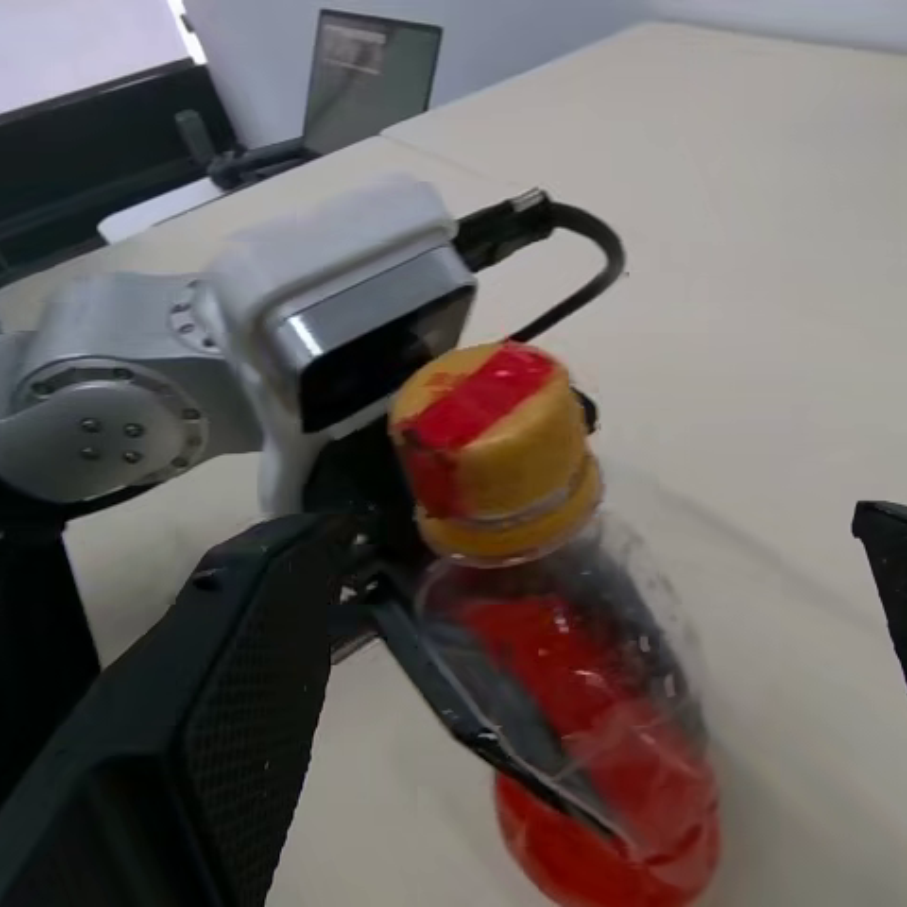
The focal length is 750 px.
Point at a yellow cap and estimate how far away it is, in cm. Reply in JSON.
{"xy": [497, 462], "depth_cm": 10.9}
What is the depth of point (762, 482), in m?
0.315
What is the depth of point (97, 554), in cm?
37.0
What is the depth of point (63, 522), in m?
0.262
